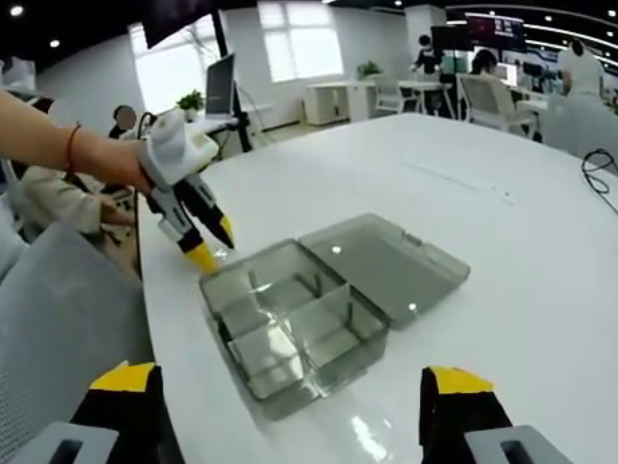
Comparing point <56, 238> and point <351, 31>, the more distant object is point <351, 31>.
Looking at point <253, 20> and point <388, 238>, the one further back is point <253, 20>.
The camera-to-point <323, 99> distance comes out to 4.65 m.
